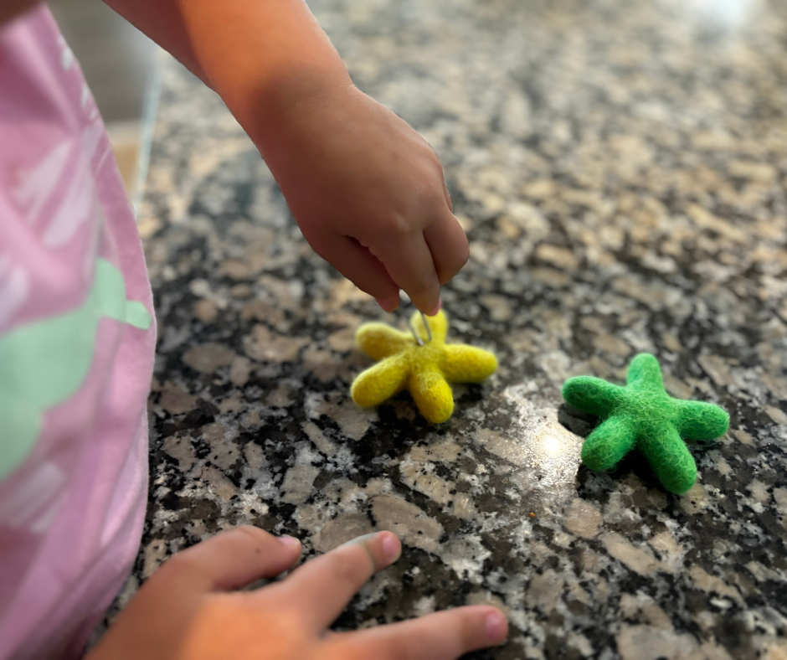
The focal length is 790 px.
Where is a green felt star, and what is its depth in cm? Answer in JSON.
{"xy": [645, 423], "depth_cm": 25.3}
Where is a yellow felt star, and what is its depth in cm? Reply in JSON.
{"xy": [417, 366], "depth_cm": 27.3}
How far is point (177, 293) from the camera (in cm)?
31.9
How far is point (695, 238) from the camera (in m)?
0.351
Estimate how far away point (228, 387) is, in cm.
28.4
